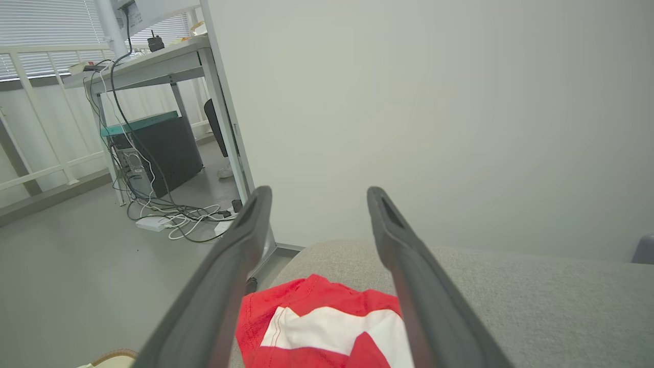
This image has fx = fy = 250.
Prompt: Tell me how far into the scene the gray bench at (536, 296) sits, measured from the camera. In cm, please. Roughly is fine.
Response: Somewhere near 25 cm.

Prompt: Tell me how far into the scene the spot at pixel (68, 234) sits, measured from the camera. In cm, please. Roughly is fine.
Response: Somewhere near 138 cm.

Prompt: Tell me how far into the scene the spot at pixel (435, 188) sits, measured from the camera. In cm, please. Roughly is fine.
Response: Somewhere near 59 cm.

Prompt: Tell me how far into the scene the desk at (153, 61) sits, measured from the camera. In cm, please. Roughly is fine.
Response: Somewhere near 92 cm.

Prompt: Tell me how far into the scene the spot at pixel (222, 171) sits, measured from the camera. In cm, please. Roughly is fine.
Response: Somewhere near 188 cm.

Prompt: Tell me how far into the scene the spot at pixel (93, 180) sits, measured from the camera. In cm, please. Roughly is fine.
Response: Somewhere near 199 cm.

